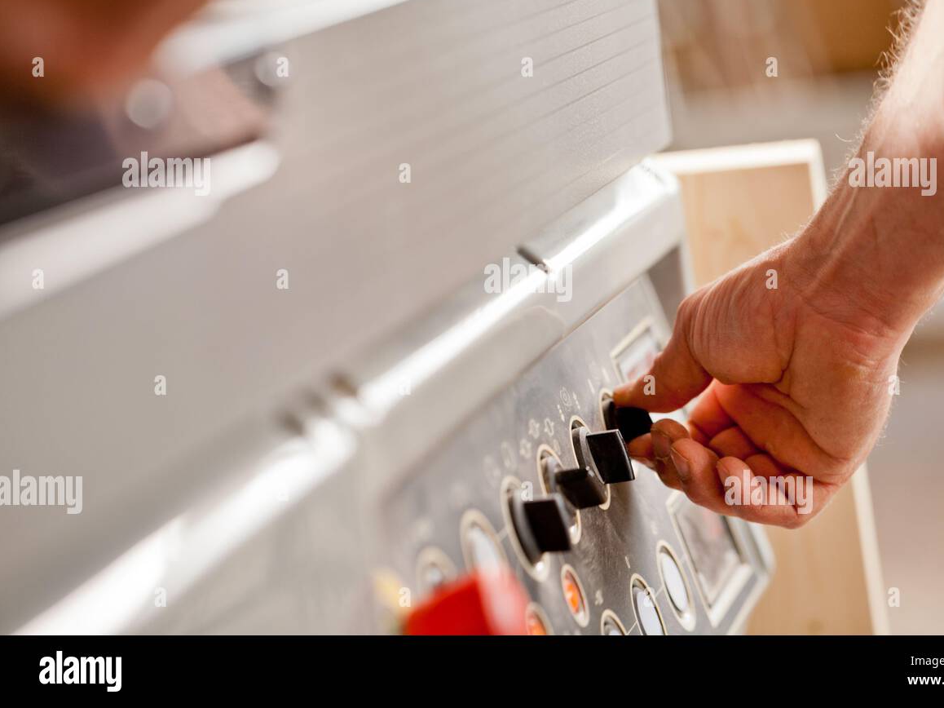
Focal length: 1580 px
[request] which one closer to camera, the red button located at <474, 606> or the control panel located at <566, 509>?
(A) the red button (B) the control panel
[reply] (A) the red button
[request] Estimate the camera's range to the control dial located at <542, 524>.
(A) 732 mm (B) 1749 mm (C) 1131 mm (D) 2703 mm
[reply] (A) 732 mm
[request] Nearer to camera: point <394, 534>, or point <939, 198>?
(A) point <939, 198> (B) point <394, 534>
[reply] (B) point <394, 534>
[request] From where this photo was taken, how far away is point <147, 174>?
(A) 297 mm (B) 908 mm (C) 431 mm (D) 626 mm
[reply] (D) 626 mm
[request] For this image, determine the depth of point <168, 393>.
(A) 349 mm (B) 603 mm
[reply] (B) 603 mm
